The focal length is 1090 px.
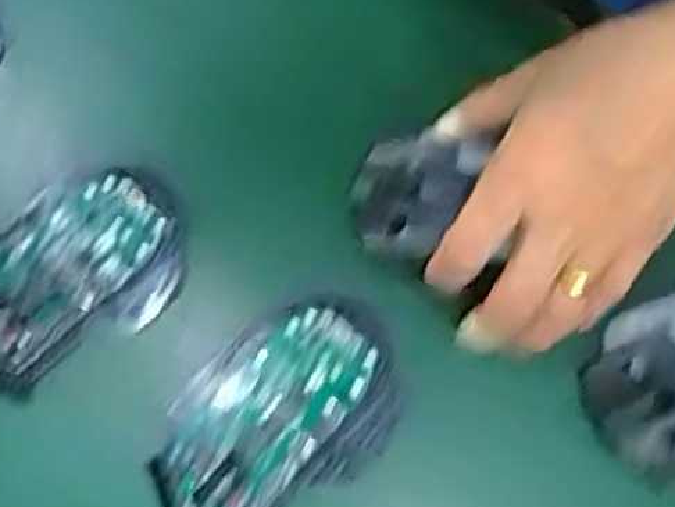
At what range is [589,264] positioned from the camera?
428 mm

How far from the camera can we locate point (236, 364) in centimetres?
46.8

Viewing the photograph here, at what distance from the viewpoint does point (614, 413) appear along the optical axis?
46.3 centimetres

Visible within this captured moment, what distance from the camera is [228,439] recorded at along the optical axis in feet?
1.491

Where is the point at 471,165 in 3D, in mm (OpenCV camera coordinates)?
(57, -38, 471)

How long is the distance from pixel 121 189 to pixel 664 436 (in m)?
0.249

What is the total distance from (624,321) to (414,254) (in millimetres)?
92

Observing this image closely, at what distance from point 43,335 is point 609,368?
23.9cm

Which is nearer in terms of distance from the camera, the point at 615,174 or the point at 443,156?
the point at 615,174

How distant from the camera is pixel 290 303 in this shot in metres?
0.481

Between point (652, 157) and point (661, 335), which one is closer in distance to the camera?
point (652, 157)

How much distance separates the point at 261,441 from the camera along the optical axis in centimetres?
45.4

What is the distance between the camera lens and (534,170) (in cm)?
41.7

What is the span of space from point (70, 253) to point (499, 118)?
7.61 inches

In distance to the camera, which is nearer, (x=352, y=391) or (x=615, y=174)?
(x=615, y=174)

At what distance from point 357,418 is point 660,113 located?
6.80 inches

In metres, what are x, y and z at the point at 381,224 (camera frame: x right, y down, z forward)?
(0.019, -0.013, 0.475)

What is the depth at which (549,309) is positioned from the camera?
0.434 m

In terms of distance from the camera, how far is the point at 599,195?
1.364 feet

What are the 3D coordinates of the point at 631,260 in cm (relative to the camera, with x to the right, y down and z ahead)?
(11.3, 0.2, 43.4)
